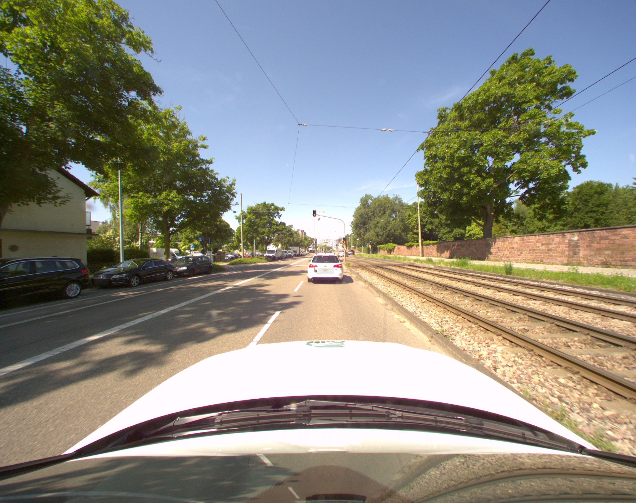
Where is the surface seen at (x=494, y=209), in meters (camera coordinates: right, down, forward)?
(16.84, -3.95, 23.30)

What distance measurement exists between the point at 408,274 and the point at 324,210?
17745 millimetres

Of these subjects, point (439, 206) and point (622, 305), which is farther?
point (439, 206)

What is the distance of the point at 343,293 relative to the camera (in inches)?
339

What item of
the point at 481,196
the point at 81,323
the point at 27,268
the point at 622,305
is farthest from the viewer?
the point at 481,196

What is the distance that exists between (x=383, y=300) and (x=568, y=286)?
682cm

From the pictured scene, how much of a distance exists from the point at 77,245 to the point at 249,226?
21556 millimetres

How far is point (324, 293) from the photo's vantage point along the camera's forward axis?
27.7 feet

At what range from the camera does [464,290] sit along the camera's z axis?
802 centimetres

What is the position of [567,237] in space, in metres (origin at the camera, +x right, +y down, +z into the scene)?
(14.66, -0.76, 14.22)

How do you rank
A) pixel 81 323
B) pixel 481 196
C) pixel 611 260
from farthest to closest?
pixel 481 196
pixel 611 260
pixel 81 323

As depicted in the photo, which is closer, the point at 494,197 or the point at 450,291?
the point at 450,291

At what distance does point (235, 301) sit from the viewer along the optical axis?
7237 mm

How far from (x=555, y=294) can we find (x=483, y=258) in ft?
52.3

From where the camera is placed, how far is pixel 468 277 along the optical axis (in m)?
12.3

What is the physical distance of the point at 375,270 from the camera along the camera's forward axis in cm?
1847

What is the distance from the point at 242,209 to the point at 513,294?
36.4 metres

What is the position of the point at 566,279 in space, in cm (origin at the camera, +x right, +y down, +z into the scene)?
(902, 106, 880)

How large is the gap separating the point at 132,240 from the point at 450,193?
55.5 m

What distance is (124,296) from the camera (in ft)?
30.9

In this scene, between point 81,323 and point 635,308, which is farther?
point 635,308

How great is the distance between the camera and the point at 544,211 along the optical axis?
2169 centimetres

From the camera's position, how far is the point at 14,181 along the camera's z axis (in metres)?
8.97
